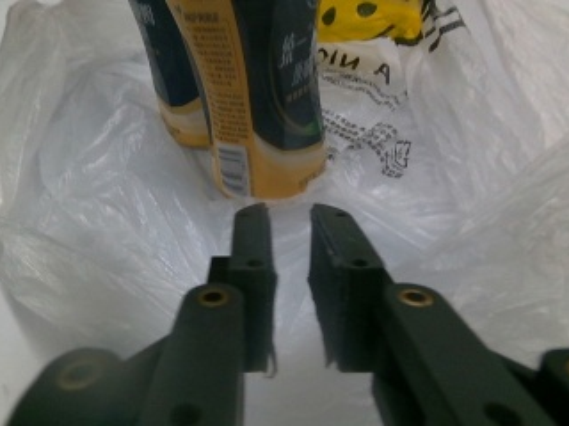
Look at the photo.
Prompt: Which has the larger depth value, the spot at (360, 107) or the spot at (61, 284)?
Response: The spot at (360, 107)

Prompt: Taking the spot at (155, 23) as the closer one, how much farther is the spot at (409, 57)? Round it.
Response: About 7 cm

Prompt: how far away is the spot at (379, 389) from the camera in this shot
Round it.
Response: About 8 cm

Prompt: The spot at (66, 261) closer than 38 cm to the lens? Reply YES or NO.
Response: YES

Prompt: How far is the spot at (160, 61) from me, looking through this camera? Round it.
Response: About 19 cm

